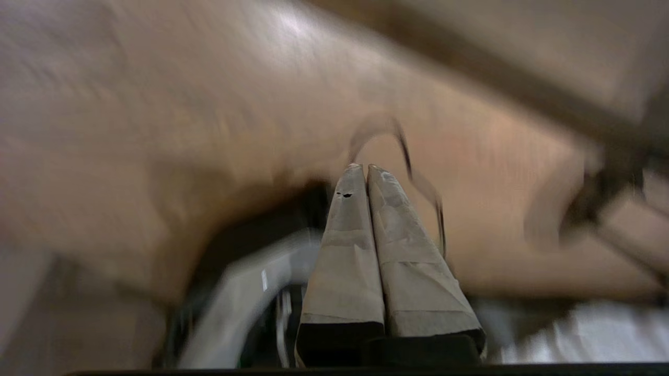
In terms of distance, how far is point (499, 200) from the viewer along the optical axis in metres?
1.098

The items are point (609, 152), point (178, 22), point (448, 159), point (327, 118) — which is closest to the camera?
point (178, 22)

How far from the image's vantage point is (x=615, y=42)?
0.909 metres

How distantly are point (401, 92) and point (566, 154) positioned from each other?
673 millimetres

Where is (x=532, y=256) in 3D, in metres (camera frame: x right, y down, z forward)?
(0.784, 0.256, 1.345)

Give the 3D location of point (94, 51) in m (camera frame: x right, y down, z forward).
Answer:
(-0.398, -0.232, 0.554)

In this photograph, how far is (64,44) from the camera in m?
0.537

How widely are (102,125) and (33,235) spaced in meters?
0.280

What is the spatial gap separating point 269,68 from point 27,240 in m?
0.594

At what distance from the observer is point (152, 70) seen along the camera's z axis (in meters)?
0.595

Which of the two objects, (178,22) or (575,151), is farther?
(575,151)

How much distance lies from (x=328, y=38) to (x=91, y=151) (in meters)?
0.500

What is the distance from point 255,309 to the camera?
1.994 ft

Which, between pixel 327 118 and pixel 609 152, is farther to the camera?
pixel 609 152

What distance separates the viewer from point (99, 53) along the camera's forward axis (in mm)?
557

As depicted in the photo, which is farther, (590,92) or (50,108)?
(590,92)

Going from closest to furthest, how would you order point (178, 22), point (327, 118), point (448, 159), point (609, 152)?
1. point (178, 22)
2. point (327, 118)
3. point (448, 159)
4. point (609, 152)

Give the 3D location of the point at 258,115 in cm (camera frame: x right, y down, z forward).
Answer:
(-15.9, -15.9, 70.0)

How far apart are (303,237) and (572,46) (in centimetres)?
85.6

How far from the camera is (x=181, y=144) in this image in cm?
67.7

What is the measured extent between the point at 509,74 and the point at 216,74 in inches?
27.65

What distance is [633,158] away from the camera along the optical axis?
121.7 centimetres

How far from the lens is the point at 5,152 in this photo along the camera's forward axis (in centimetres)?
58.6
